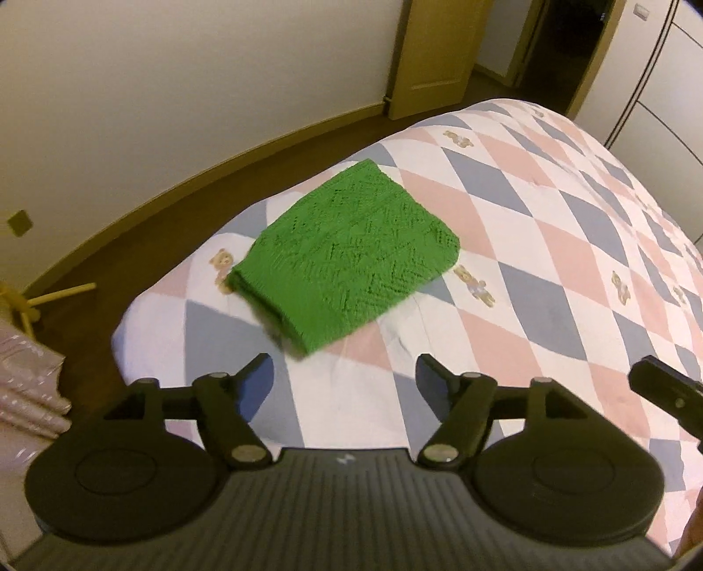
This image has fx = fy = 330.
### Is the wooden door at column 433, row 53 nearer to the point the photo was taken from than the cream wall at column 176, row 88? (Y/N)
N.

### Is the spot at pixel column 347, row 467 nearer to the point the photo was taken from than the spot at pixel column 312, row 154? (Y/N)
Y.

### Is the spot at pixel column 223, row 121 nearer to the point the photo was taken from than the spot at pixel column 569, row 114? (Y/N)
Y.

